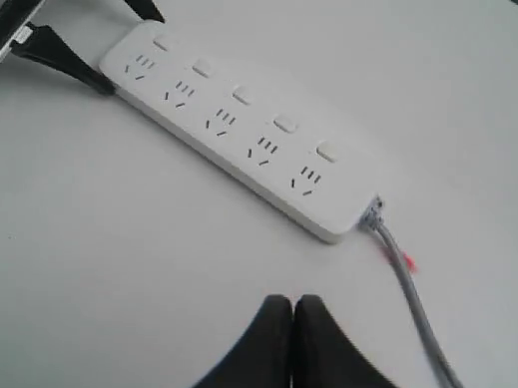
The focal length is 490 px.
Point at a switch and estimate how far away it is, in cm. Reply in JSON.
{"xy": [283, 122], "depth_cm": 39.7}
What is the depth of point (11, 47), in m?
0.36
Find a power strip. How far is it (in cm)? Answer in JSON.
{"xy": [294, 167], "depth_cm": 38.1}
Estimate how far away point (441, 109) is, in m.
0.44
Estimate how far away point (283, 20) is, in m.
0.47
